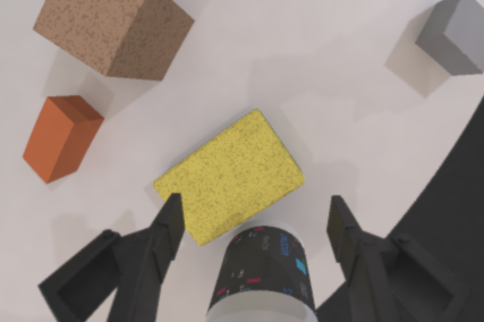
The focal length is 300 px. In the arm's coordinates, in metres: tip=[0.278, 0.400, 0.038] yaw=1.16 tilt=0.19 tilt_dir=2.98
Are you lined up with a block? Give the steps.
Block: at (61, 136)
Where the gripper would land: (261, 172)
Offset right in the image ≈ -0.156 m
Offset up in the image ≈ 0.025 m
Image right, in the arm's axes = (cos(yaw), sin(yaw)) = (cos(1.16), sin(1.16)) = (0.399, 0.917)
Image up, in the arm's axes = (-sin(yaw), cos(yaw)) = (-0.917, 0.399)
Move = offset right · image right + offset up · image up = -0.156 · (0.399, 0.917) + 0.025 · (-0.917, 0.399) = (-0.085, -0.133) m
New position = tip + move = (0.278, 0.400) + (-0.085, -0.133) = (0.193, 0.267) m
Length of the move = √((-0.085)² + (-0.133)²) = 0.158 m
Lined up (within 0.02 m)? 0.158 ≥ 0.02, so no
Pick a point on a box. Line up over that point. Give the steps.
Box: at (112, 19)
Where the gripper would land: (261, 172)
Offset right in the image ≈ -0.081 m
Offset up in the image ≈ 0.098 m
Image right, in the arm's axes = (cos(yaw), sin(yaw)) = (cos(1.16), sin(1.16)) = (0.399, 0.917)
Image up, in the arm's axes = (-sin(yaw), cos(yaw)) = (-0.917, 0.399)
Move = offset right · image right + offset up · image up = -0.081 · (0.399, 0.917) + 0.098 · (-0.917, 0.399) = (-0.122, -0.035) m
New position = tip + move = (0.278, 0.400) + (-0.122, -0.035) = (0.156, 0.365) m
Length of the move = √((-0.122)² + (-0.035)²) = 0.127 m
Lined up to begin with (within 0.02 m)? 0.127 ≥ 0.02, so no
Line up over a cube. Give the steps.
Cube: at (460, 35)
Where the gripper would land: (261, 172)
Offset right in the image ≈ 0.144 m
Offset up in the image ≈ 0.105 m
Image right, in the arm's axes = (cos(yaw), sin(yaw)) = (cos(1.16), sin(1.16)) = (0.399, 0.917)
Image up, in the arm's axes = (-sin(yaw), cos(yaw)) = (-0.917, 0.399)
Move = offset right · image right + offset up · image up = 0.144 · (0.399, 0.917) + 0.105 · (-0.917, 0.399) = (-0.039, 0.174) m
New position = tip + move = (0.278, 0.400) + (-0.039, 0.174) = (0.239, 0.574) m
Length of the move = √((-0.039)² + 0.174²) = 0.178 m
Lined up to begin with (within 0.02 m)? 0.178 ≥ 0.02, so no
